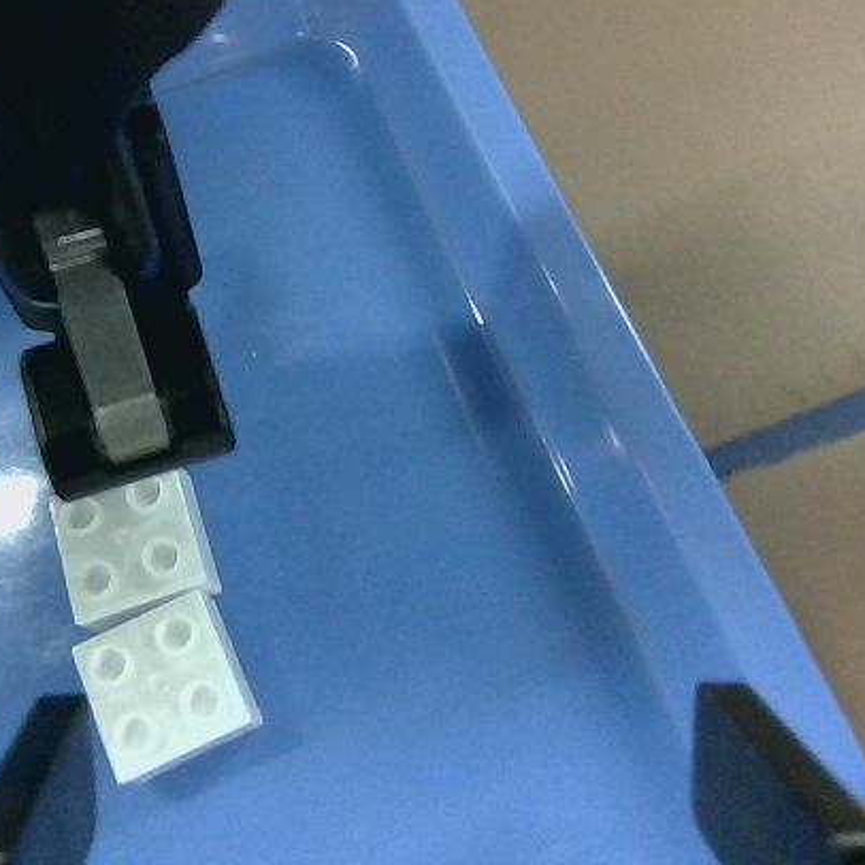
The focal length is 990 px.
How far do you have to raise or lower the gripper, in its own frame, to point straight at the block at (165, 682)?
2.2 cm down
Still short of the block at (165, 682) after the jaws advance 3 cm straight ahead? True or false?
True
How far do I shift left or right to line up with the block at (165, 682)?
4.5 cm left
